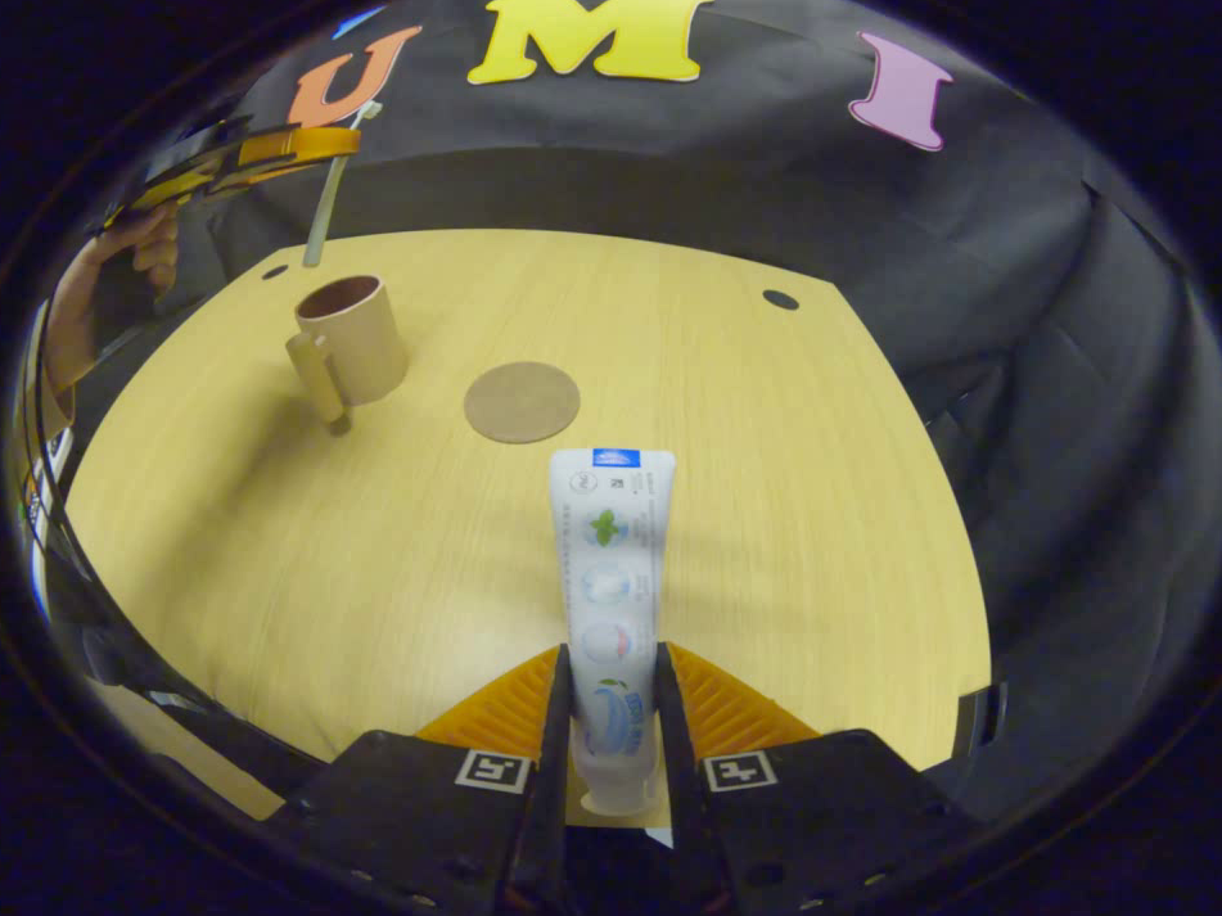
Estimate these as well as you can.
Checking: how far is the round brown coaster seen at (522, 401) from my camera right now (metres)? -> 0.320 metres
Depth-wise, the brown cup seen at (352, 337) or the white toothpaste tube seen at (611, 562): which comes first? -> The white toothpaste tube
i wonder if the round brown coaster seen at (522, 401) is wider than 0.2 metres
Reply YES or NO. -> NO
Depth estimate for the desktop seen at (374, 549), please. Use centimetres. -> 23.2 centimetres
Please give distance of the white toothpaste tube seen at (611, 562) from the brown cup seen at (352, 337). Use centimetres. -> 27.6 centimetres
